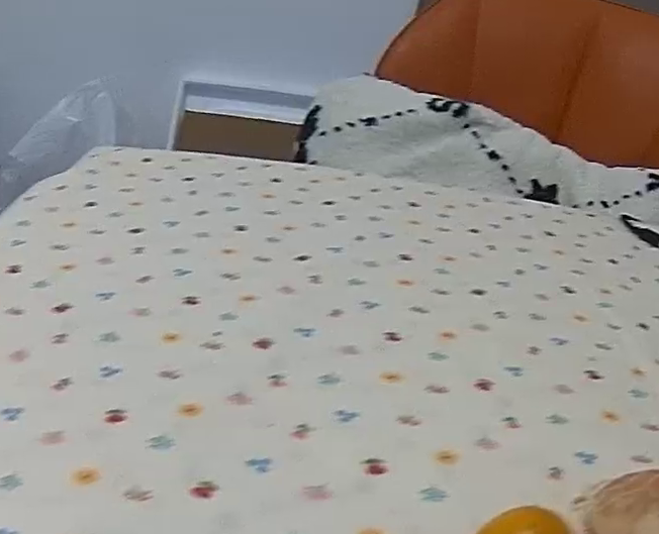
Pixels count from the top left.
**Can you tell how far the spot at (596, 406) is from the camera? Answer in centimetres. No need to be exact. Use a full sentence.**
In camera coordinates, the spot at (596, 406) has a depth of 29 cm.

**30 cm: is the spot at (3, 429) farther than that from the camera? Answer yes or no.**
No.

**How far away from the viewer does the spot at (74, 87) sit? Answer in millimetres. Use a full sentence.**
Looking through the camera, the spot at (74, 87) is about 1668 mm away.

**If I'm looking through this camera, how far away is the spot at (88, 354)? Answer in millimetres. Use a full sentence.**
In camera coordinates, the spot at (88, 354) has a depth of 273 mm.

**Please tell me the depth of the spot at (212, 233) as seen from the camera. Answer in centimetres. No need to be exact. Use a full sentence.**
The depth of the spot at (212, 233) is 39 cm.

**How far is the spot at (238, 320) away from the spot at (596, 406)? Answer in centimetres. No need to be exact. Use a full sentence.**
A straight line from the spot at (238, 320) to the spot at (596, 406) would be 15 cm long.

